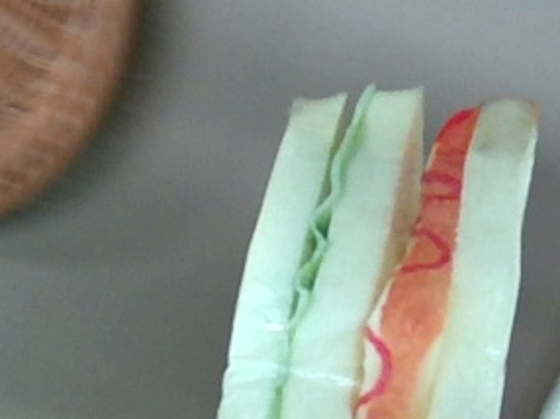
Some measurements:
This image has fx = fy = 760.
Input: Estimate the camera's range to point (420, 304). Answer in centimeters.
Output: Approx. 12.4 centimetres.
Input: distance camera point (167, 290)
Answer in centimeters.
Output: Approx. 44.4 centimetres.
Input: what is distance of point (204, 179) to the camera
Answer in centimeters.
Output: Approx. 41.6 centimetres.
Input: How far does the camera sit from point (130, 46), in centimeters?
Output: Approx. 40.2 centimetres.
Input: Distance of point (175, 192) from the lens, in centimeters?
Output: Approx. 42.3 centimetres.
